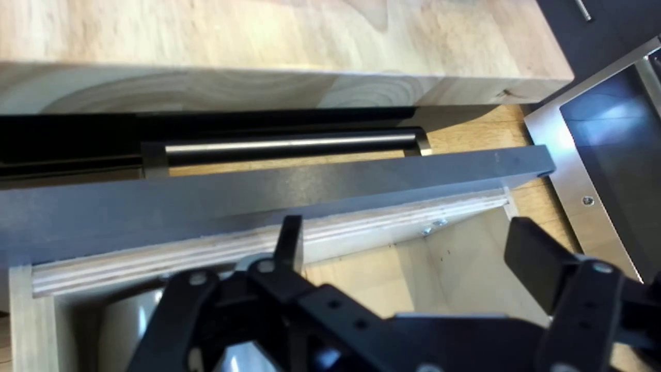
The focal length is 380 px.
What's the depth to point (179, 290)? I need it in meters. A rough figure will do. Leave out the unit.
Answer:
0.10
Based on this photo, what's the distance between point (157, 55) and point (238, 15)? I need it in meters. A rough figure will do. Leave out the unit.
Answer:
0.04
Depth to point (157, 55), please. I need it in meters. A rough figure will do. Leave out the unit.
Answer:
0.14
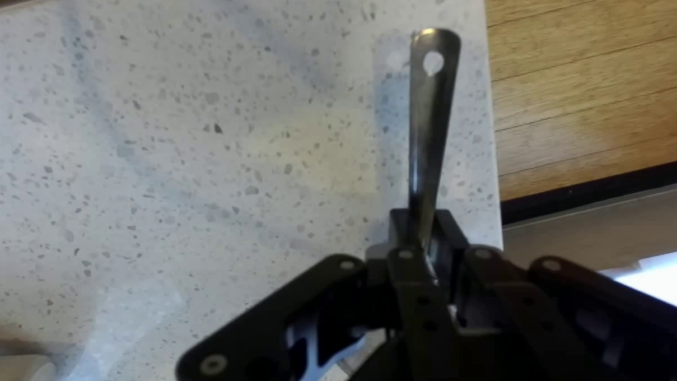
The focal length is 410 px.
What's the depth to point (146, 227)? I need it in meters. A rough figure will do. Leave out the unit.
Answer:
0.18
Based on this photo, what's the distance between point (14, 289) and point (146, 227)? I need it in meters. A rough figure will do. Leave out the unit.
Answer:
0.07
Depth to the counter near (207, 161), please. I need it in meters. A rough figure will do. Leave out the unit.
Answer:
0.17
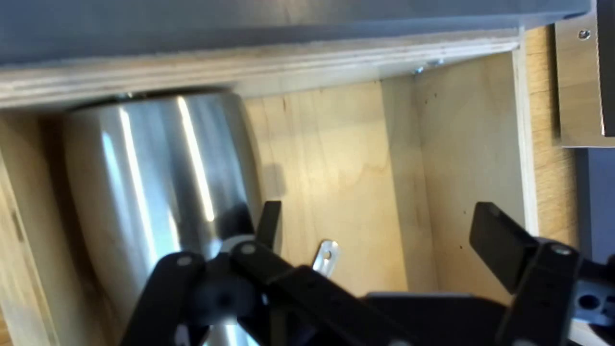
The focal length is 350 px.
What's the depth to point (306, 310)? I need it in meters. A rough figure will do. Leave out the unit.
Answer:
0.08
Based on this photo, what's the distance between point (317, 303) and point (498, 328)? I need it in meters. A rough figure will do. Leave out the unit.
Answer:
0.04
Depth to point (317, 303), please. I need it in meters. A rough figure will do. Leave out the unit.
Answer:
0.08
